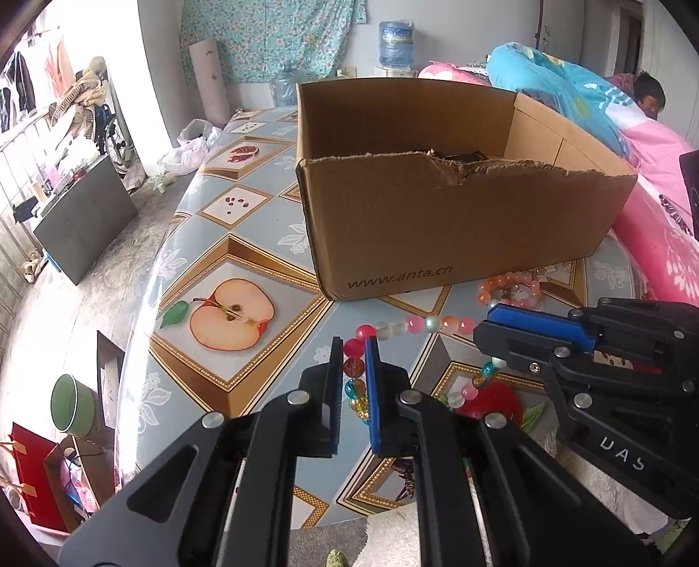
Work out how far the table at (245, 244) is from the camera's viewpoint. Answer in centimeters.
24.3 centimetres
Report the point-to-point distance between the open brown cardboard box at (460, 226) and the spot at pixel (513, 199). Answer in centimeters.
3.9 centimetres
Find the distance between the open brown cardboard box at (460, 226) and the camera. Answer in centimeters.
15.5 centimetres
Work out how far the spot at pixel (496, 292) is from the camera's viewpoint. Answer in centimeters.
20.0 centimetres
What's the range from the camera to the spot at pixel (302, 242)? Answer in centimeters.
24.3 centimetres
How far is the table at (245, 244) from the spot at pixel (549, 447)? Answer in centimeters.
29.9 centimetres
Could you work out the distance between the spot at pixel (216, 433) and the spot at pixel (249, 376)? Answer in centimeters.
11.6 centimetres
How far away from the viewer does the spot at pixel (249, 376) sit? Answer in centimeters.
16.8 centimetres
